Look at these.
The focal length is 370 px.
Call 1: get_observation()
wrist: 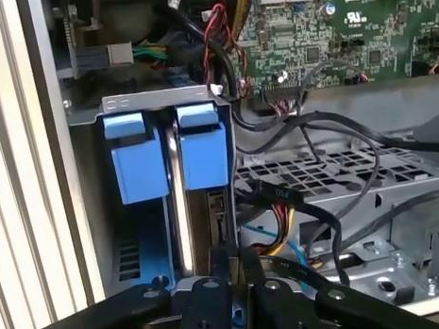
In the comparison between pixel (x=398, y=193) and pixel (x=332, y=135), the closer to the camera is pixel (x=398, y=193).
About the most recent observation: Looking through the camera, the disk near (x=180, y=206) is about 0.181 m away.
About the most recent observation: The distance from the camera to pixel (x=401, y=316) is 0.097 m.
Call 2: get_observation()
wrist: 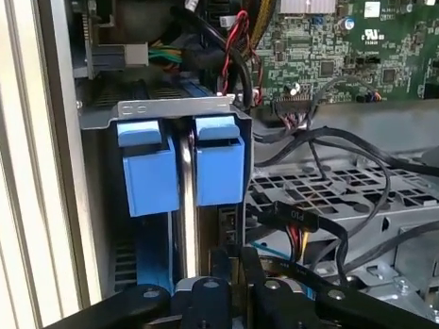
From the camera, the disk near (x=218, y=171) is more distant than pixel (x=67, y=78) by 0.036 m.
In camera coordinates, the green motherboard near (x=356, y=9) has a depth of 0.291 m.
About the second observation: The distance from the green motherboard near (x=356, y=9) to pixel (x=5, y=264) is 0.362 m.
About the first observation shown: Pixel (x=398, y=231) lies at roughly 0.272 m from the camera.
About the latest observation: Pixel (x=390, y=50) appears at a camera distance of 0.309 m.
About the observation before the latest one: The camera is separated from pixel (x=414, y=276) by 0.247 m.
